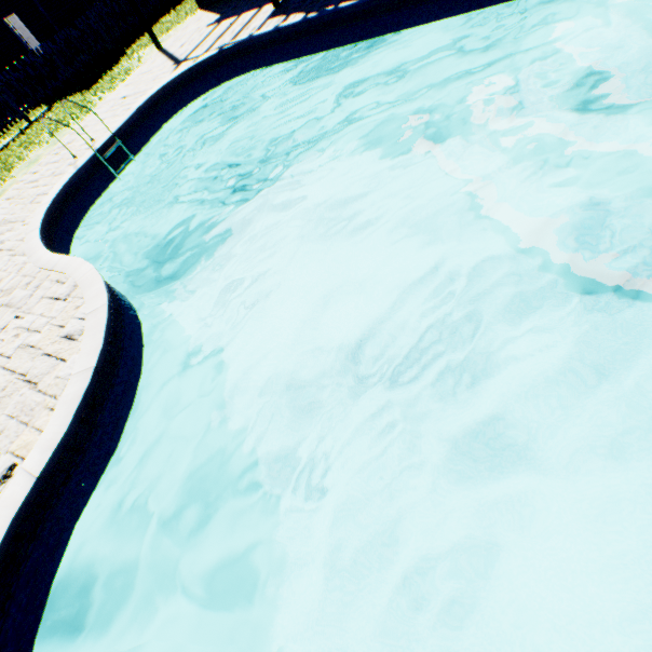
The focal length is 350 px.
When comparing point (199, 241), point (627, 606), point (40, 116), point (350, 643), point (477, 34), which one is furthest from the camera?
point (40, 116)

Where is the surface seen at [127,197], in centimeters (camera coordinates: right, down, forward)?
(-505, -329, 873)

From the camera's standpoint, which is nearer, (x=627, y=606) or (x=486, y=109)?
(x=627, y=606)

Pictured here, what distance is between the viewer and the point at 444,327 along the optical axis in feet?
18.0

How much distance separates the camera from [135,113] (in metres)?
8.60

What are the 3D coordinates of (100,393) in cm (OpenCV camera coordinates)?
(-254, 76, 387)

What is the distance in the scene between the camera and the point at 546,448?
4.21 m

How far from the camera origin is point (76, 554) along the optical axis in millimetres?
3585

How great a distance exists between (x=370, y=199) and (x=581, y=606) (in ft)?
23.7

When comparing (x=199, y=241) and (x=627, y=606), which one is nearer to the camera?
(x=627, y=606)

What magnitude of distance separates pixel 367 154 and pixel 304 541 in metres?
8.38

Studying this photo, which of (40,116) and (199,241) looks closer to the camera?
(199,241)

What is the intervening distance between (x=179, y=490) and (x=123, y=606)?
1300 mm

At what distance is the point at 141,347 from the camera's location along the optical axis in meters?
4.73

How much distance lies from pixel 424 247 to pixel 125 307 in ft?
16.8

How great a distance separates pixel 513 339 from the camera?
504 centimetres

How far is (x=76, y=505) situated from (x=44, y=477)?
0.53 m

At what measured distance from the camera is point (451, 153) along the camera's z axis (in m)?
7.31

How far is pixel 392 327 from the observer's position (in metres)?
5.80

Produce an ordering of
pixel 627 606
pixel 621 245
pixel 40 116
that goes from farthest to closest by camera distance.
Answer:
1. pixel 40 116
2. pixel 621 245
3. pixel 627 606

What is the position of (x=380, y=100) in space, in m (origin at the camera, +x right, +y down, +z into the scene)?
(1.41, -5.85, 8.94)

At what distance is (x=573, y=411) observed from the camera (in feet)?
14.2

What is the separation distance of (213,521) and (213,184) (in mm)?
9305
